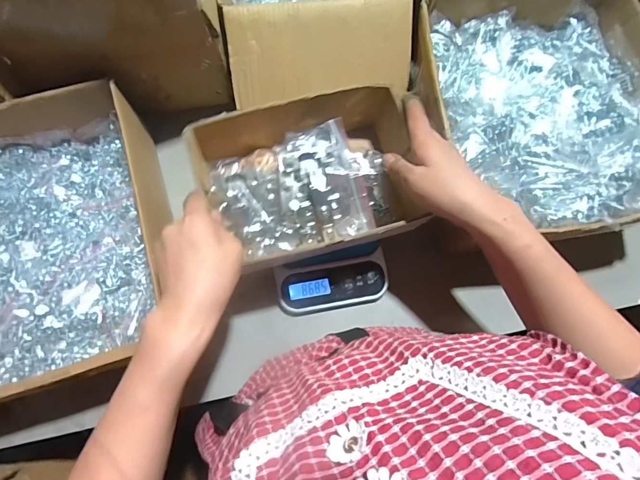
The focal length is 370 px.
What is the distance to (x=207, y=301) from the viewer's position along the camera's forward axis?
0.317 meters

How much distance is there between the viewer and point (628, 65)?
486mm

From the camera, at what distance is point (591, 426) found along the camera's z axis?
175 millimetres

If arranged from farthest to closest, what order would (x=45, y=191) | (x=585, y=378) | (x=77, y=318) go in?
(x=45, y=191) > (x=77, y=318) > (x=585, y=378)

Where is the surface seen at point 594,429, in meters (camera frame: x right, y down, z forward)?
(0.123, 0.085, 0.173)

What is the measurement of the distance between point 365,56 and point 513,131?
0.202 meters

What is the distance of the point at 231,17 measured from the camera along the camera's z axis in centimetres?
45.0

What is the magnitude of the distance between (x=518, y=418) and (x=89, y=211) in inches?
19.65

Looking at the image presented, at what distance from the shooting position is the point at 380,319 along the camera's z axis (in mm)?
487

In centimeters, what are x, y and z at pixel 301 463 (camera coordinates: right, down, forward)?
(-1.1, 12.5, 20.8)

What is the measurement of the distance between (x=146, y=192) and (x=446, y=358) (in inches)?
13.72

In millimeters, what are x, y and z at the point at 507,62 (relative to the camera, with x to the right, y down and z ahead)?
(237, -226, 484)

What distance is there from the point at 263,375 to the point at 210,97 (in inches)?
15.27

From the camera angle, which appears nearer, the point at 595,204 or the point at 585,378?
the point at 585,378

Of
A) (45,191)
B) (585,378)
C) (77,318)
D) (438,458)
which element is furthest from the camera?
(45,191)

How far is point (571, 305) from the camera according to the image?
1.083 ft

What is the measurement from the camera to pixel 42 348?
40.5 centimetres

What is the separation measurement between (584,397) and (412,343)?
109mm

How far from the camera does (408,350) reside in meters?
0.278

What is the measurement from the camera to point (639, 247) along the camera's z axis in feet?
1.735

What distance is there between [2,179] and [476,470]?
0.578 m

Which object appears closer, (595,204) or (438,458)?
(438,458)
